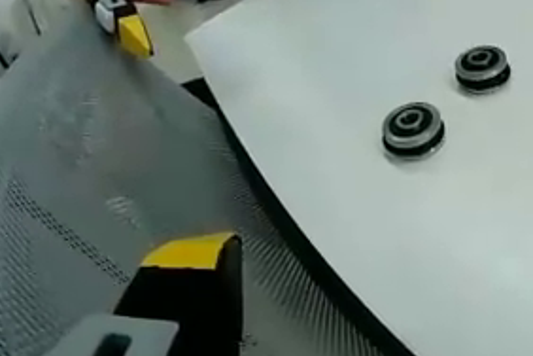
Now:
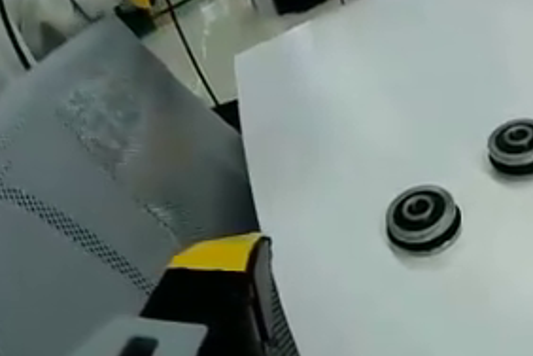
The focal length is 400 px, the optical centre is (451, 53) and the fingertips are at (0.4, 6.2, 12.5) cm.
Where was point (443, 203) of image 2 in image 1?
[430, 115]
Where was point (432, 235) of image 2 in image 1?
[422, 141]
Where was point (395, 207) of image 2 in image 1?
[390, 120]
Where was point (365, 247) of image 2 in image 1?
[363, 161]
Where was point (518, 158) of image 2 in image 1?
[480, 74]
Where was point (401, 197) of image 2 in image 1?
[394, 112]
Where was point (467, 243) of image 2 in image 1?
[451, 148]
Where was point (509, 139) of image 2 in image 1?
[472, 60]
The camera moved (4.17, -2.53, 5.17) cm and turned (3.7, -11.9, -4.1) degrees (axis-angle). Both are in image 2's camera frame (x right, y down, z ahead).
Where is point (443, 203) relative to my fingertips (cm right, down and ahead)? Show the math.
In image 1: (430, 115)
Lens distortion: small
Corrected for the turn = (430, 115) rotated by (-3.7, 11.9, 4.1) degrees = (508, 144)
Parallax in x = 508 − 443 = 65 px
Pixels from centre = 508 − 451 = 57 px
Depth = (focal length × move right − pixels from centre × move ahead) ÷ parallax = (400 × 4.17 − 57 × 5.17) ÷ 65 = (1668 − 294.69) ÷ 65 = 1373.31 ÷ 65 = 21.1 cm
Right of the camera ≈ -0.5 cm
Down from the camera ≈ 8.3 cm
Offset = (right, down, depth) − fingertips = (-0.5, 8.3, 21.1) − (0.4, 6.2, 12.5) = (-0.9, 2.1, 8.6) cm
Is that point where the fingertips would close? no
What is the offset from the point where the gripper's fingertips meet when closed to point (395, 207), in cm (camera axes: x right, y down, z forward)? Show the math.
In image 1: (390, 120)
Lens distortion: small
Corrected for the turn = (390, 120) rotated by (-3.7, 11.9, 4.1) degrees = (468, 144)
Parallax in x = 468 − 395 = 73 px
Pixels from centre = 468 − 451 = 17 px
Depth = (focal length × move right − pixels from centre × move ahead) ÷ parallax = (400 × 4.17 − 17 × 5.17) ÷ 73 = (1668 − 87.89) ÷ 73 = 1580.11 ÷ 73 = 21.6 cm
Right of the camera ≈ -3.2 cm
Down from the camera ≈ 8.8 cm
Offset = (right, down, depth) − fingertips = (-3.2, 8.8, 21.6) − (0.4, 6.2, 12.5) = (-3.6, 2.6, 9.1) cm
Is that point where the fingertips would close? no
